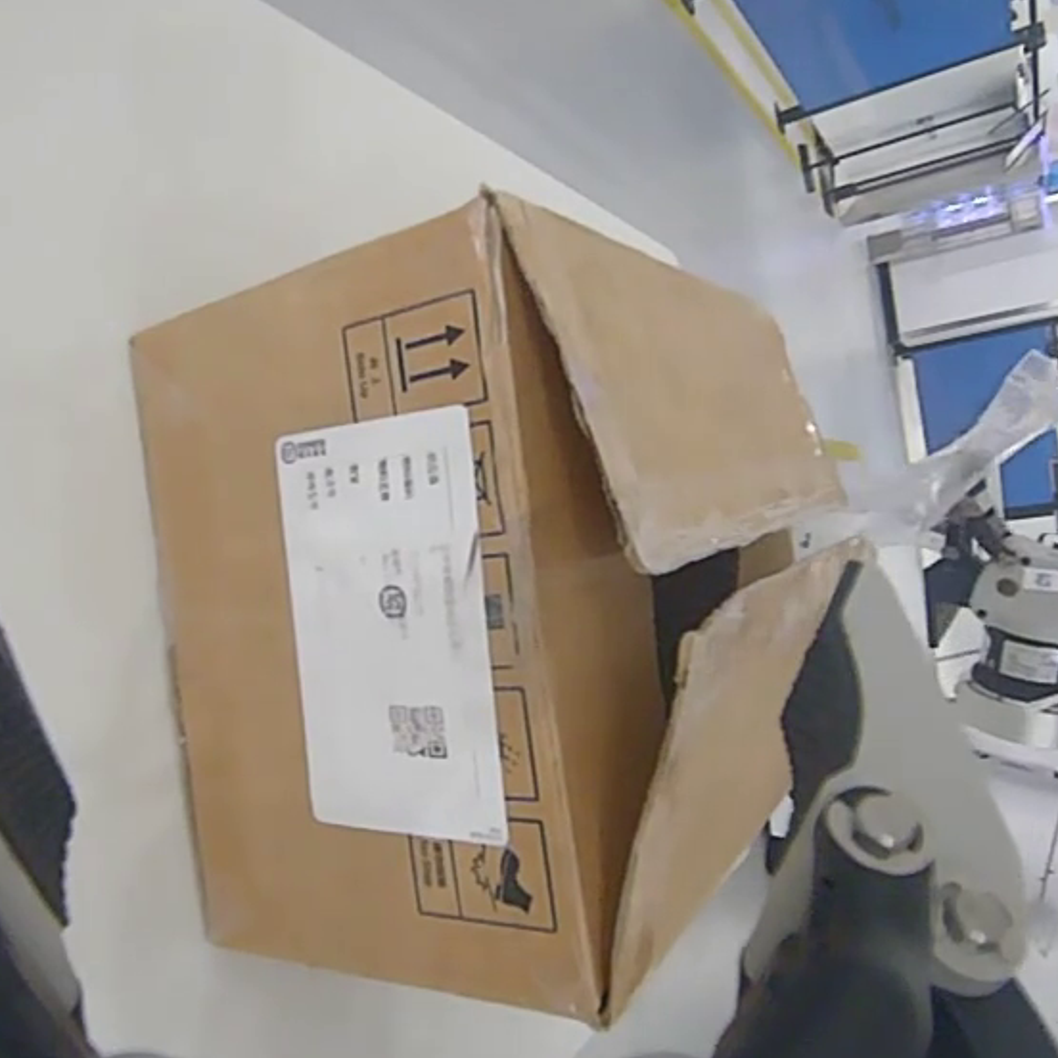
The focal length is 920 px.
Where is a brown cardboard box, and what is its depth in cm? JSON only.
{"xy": [633, 424], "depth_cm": 29.3}
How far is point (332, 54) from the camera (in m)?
0.475
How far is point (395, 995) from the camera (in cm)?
43.7
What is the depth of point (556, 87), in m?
2.190
